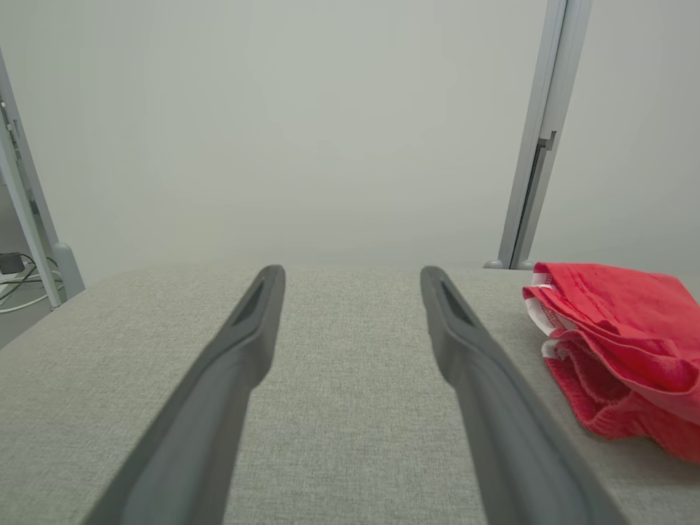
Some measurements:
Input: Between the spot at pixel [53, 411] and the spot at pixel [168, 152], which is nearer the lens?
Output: The spot at pixel [53, 411]
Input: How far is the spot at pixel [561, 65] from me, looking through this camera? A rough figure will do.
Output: 59cm
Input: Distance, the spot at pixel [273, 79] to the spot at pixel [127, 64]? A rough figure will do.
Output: 27cm
